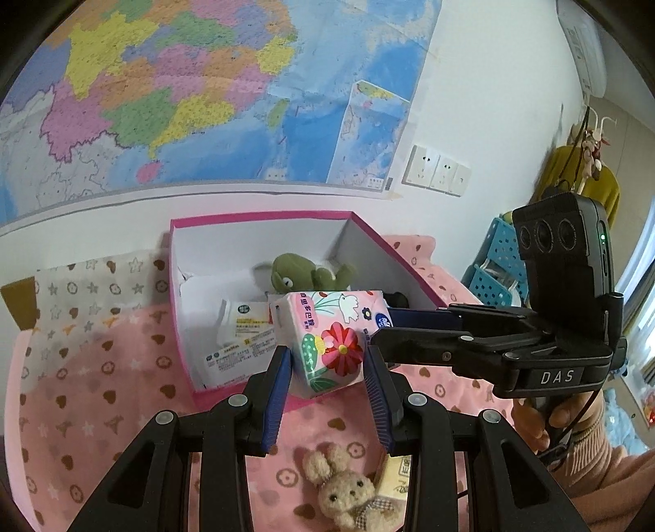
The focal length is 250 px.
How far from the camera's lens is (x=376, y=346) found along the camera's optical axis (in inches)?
4.48

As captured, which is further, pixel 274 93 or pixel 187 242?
pixel 187 242

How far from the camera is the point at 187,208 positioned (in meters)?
0.305

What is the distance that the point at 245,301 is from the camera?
0.346 meters

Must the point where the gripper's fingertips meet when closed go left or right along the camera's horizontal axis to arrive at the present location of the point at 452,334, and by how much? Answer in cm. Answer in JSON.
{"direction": "right", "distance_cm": 6.2}

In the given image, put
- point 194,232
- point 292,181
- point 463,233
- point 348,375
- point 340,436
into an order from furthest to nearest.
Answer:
1. point 463,233
2. point 292,181
3. point 194,232
4. point 340,436
5. point 348,375

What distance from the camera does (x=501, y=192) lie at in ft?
2.270

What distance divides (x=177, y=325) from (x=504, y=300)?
3.302 ft

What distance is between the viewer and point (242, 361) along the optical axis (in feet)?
0.816

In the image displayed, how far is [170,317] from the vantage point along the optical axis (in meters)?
0.294

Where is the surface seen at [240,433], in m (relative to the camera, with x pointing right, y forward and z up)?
(-0.026, 0.062, -0.043)

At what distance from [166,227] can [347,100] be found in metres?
0.327

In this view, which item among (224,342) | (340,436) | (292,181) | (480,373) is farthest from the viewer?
(292,181)

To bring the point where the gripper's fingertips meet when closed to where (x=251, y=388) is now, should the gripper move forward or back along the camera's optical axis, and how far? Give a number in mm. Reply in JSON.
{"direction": "back", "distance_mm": 49}

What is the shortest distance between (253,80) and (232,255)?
257 mm

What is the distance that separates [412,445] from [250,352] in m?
0.224

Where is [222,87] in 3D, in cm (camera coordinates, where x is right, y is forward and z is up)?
(-13.1, 21.7, 24.6)

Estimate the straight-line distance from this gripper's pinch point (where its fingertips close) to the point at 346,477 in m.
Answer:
0.146

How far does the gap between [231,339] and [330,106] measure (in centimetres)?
34.7

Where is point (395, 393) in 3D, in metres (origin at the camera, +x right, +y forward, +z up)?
(0.023, 0.081, -0.037)

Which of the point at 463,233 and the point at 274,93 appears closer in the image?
the point at 274,93

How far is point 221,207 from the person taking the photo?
0.333 metres

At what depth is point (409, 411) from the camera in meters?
0.072

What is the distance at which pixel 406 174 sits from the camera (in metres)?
0.455

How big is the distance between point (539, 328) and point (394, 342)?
0.097 m

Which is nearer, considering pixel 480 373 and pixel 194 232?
pixel 480 373

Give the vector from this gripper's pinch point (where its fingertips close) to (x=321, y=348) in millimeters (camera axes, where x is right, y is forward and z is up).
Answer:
(-3, -11, 5)
